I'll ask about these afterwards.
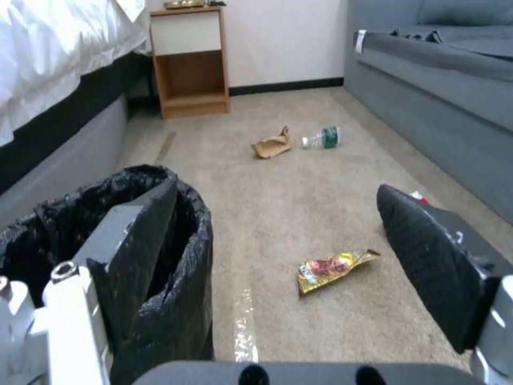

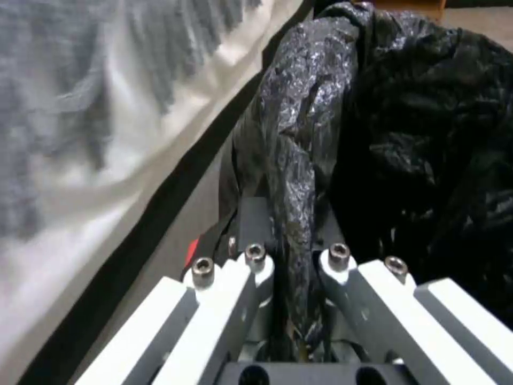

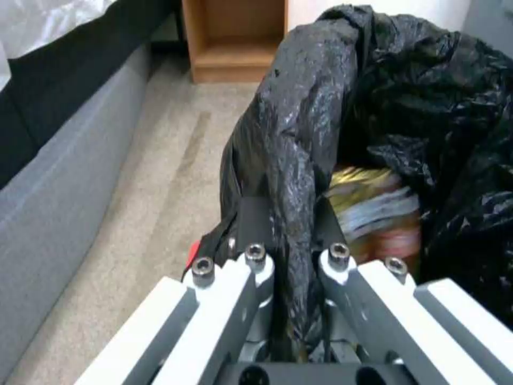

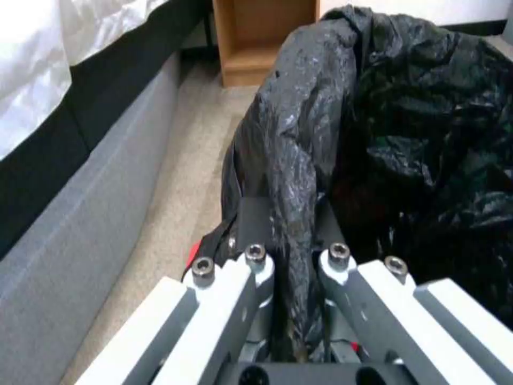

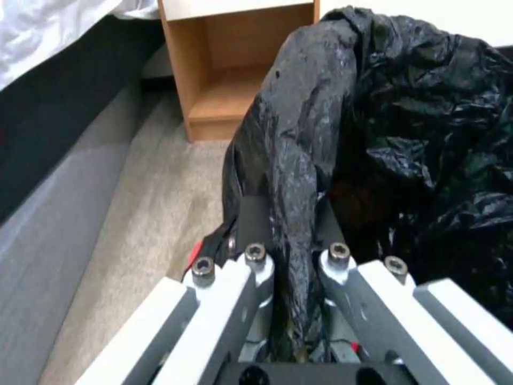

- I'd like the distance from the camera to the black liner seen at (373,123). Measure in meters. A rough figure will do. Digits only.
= 0.18
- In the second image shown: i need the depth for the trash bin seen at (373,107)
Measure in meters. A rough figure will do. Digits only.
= 0.17
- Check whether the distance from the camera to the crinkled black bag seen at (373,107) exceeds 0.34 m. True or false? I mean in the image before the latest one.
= False
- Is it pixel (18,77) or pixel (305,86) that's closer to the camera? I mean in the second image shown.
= pixel (305,86)
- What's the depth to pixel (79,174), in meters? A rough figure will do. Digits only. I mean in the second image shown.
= 0.21
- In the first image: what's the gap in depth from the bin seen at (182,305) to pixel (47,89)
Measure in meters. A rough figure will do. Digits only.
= 0.40
